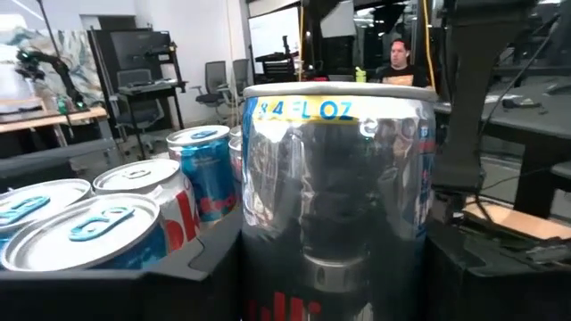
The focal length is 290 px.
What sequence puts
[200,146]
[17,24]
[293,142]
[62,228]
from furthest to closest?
[17,24] > [200,146] > [62,228] > [293,142]

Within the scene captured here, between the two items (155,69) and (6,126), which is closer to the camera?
(6,126)

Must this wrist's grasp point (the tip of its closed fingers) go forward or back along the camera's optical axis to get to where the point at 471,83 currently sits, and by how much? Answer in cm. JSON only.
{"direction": "forward", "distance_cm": 29.0}

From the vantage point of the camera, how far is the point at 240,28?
410.8 cm

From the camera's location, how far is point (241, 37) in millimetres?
4151

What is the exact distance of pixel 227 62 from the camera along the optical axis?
415.0cm

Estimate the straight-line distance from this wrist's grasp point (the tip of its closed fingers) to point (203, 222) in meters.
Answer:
0.161

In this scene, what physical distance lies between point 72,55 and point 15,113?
80.6 centimetres

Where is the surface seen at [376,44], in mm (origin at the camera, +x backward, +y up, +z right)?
(-3316, 1378, 1024)

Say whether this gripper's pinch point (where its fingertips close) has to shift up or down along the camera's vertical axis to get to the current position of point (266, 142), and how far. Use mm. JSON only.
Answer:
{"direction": "up", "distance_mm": 24}

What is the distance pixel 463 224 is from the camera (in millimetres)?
537

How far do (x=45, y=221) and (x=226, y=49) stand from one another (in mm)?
4372

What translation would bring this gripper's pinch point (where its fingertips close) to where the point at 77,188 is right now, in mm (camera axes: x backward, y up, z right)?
(-47, 5, -126)

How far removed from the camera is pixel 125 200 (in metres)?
0.137

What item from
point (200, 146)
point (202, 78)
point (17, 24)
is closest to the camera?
point (200, 146)

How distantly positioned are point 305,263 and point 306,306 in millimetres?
11

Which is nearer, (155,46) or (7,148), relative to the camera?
(7,148)

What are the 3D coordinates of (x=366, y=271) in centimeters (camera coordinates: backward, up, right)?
(-6.7, -2.5, 1.8)

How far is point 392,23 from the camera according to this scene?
126.67 inches

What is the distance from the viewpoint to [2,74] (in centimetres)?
255.0

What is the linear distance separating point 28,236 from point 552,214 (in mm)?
904

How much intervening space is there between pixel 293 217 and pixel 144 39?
3.660 meters

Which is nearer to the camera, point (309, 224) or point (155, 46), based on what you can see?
point (309, 224)

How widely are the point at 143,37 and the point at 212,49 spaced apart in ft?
3.566

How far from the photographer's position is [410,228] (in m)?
0.069

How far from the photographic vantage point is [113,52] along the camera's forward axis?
300.1 cm

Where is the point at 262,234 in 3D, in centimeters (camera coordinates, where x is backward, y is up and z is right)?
(-7.1, -1.8, -0.6)
